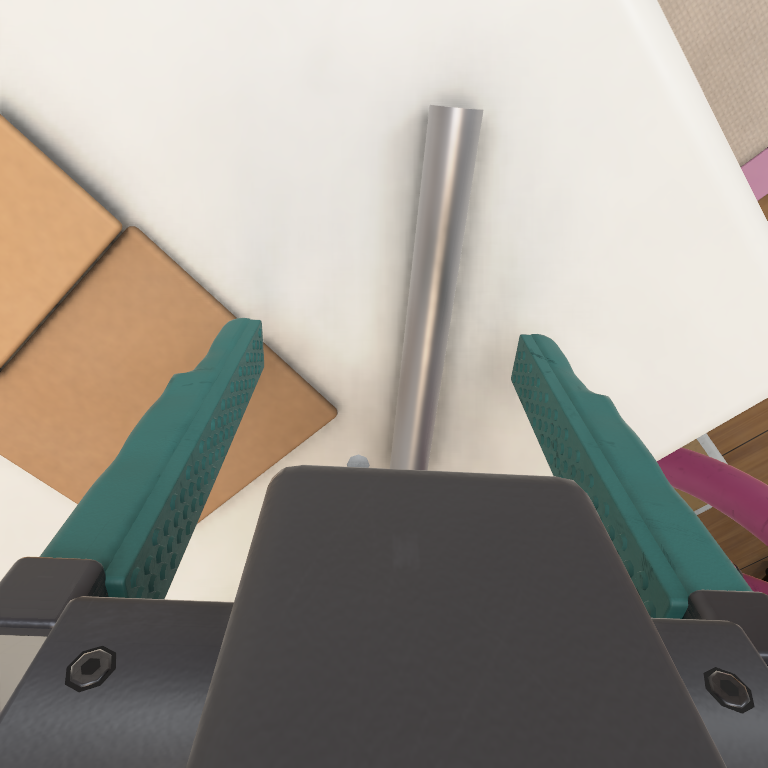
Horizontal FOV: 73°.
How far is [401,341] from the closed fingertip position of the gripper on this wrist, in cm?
3.0

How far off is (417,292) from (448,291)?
0.010 meters

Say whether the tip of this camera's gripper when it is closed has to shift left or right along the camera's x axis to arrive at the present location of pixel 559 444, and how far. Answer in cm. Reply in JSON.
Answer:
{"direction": "right", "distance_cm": 4.0}

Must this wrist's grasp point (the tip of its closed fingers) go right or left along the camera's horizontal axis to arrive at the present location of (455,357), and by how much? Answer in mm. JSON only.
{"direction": "right", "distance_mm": 26}

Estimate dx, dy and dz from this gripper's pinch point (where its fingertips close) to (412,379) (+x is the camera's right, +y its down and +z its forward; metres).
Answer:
(0.008, 0.009, 0.020)

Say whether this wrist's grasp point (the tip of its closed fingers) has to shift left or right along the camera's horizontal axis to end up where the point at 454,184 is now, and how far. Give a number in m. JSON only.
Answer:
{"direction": "right", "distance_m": 0.019}

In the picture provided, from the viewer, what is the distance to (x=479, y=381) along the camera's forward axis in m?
0.206

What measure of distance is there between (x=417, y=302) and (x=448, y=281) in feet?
0.041

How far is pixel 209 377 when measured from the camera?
0.417 feet

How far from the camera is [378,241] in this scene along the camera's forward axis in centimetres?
17.9

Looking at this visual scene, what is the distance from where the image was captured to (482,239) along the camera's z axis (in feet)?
0.586

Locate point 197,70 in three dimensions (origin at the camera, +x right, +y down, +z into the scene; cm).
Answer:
(-5.5, -9.2, 15.3)

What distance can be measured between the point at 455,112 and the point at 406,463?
12.4 centimetres

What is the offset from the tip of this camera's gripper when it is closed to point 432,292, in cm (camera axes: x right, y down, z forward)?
(1.4, -1.9, 0.3)

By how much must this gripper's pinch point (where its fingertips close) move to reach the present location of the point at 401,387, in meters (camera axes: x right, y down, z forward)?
(0.005, 0.012, 0.026)

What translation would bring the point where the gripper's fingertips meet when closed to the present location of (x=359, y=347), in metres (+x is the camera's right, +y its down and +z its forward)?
(-0.011, -0.003, 0.030)

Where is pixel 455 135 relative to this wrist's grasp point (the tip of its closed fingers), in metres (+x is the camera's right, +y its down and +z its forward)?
(0.018, -0.060, -0.020)

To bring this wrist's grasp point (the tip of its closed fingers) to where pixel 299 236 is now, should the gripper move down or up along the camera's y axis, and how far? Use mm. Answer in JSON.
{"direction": "up", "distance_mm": 39}

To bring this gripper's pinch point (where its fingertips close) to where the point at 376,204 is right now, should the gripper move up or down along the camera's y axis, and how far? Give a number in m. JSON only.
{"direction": "up", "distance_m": 0.049}

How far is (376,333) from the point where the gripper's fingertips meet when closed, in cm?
2.9
